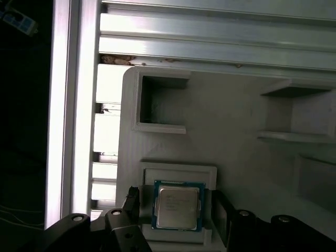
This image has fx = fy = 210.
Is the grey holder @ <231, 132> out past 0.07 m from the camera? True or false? True
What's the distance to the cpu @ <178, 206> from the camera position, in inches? 5.9 in
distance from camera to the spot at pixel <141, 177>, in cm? 15.2 cm
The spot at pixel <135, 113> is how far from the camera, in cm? 12.4 cm
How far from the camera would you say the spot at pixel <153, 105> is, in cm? 16.1 cm
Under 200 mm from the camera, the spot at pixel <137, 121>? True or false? True
